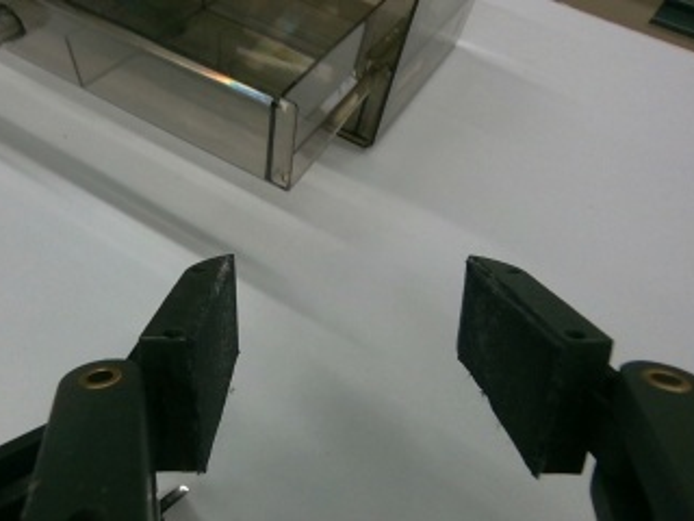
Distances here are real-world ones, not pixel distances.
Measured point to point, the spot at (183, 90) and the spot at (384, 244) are 8.6 cm apart.
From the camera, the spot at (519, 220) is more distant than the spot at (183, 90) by 7.3 cm.
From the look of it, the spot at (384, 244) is 17.4 cm from the camera.
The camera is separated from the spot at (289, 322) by 14.5 cm.
